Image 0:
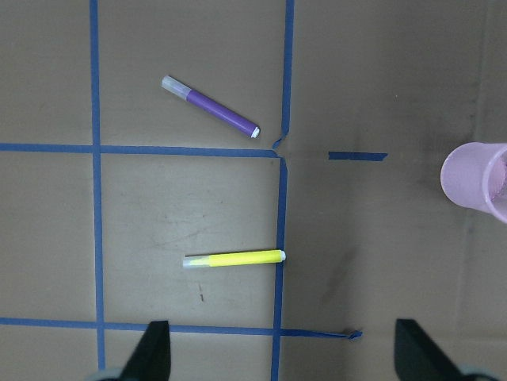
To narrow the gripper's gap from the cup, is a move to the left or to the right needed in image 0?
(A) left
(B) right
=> (B) right
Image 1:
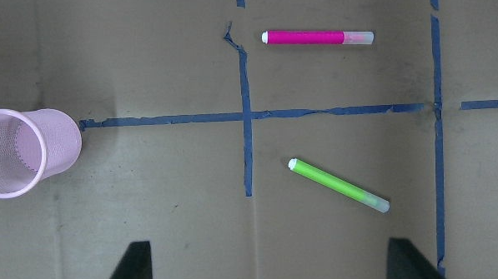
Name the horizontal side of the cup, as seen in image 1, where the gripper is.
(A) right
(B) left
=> (A) right
